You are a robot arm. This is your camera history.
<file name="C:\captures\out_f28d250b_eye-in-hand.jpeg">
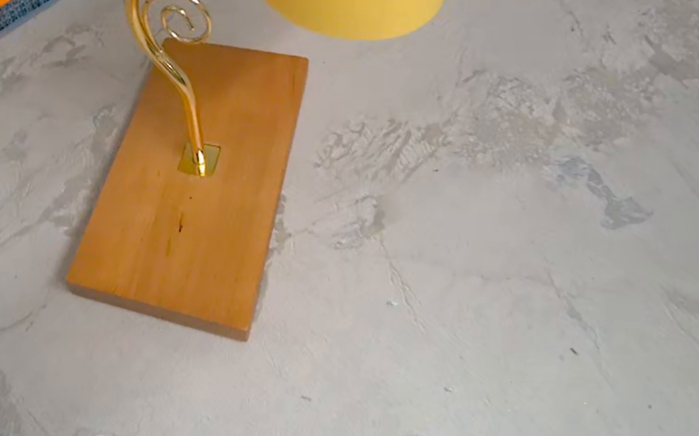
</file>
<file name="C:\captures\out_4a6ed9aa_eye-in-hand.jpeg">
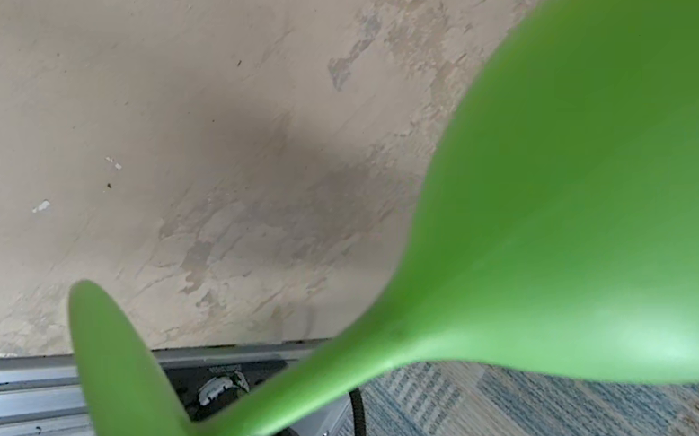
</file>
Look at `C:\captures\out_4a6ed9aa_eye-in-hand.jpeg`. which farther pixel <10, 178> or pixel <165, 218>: pixel <165, 218>
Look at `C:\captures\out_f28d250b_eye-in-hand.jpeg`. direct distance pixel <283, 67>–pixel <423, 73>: 11.4 cm
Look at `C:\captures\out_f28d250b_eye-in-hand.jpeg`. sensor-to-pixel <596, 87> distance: 51.6 cm
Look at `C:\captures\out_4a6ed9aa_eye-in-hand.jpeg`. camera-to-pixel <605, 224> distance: 10.4 cm
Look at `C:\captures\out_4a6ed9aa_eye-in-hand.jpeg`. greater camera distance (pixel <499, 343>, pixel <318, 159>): pixel <318, 159>
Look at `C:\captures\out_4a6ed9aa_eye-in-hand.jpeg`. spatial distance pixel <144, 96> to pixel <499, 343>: 27.7 cm
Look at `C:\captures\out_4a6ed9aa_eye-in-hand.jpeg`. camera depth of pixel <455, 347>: 11.4 cm
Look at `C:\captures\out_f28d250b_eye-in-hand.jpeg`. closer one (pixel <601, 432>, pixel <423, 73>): pixel <601, 432>
